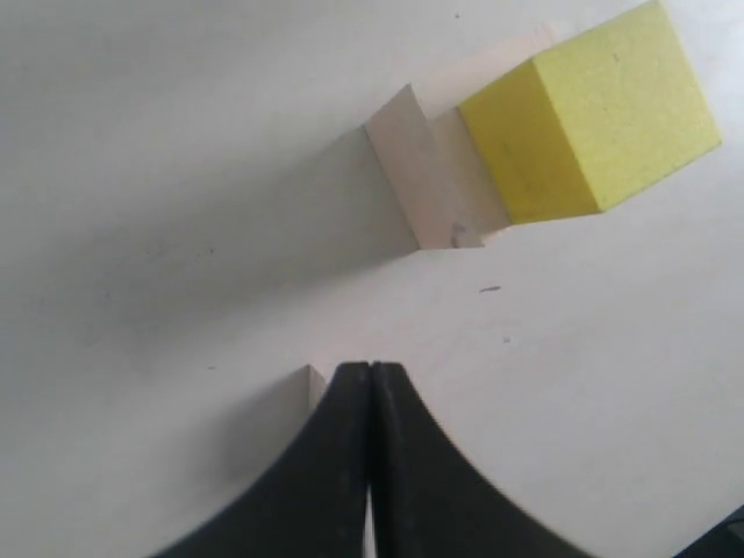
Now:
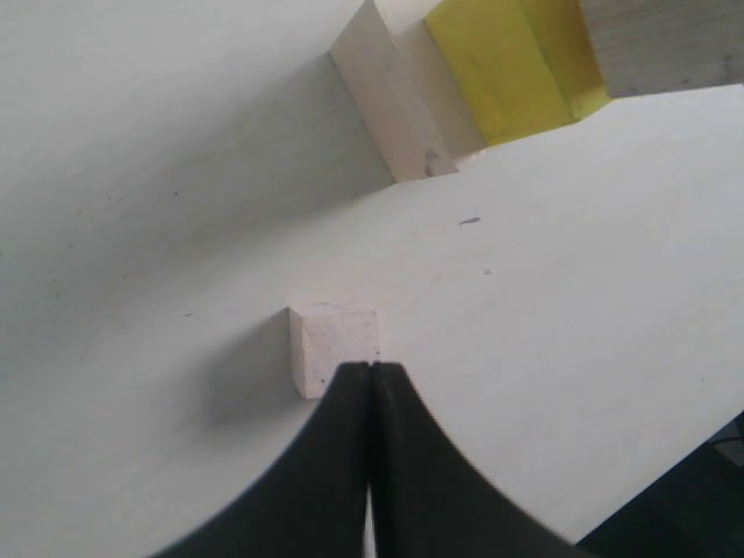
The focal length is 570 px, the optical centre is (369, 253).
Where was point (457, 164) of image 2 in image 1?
[483, 238]
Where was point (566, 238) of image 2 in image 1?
[584, 313]
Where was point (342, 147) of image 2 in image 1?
[371, 213]
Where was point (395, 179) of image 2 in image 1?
[421, 246]
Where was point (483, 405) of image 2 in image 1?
[496, 476]
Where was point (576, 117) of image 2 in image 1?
[600, 208]
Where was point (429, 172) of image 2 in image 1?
[455, 243]
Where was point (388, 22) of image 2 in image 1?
[424, 106]
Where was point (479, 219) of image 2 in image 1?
[500, 287]
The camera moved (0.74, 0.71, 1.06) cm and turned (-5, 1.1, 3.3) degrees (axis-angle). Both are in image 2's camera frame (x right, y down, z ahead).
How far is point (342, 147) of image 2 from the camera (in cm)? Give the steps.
In image 1: (371, 213)
Lens distortion: small
Without the rotation = (371, 213) rotated by (5, -1.1, -3.3) degrees = (356, 163)
Shift in y = 163 - 147 = 16 px
Pixels from centre = 163 - 253 = -90 px
Depth = (focal length * move down - pixels from centre * move ahead) / shift = (570 * 0.71 - (-90) * 1.06) / 16 = (404.7 - (-95.4)) / 16 = 500.1 / 16 = 31.3 cm
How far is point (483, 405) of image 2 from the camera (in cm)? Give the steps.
In image 1: (496, 476)
Lens distortion: small
Without the rotation = (496, 476) rotated by (5, -1.1, -3.3) degrees = (492, 413)
Shift in x = 492 - 483 = 9 px, too small to triangulate
Depth: about 34.1 cm
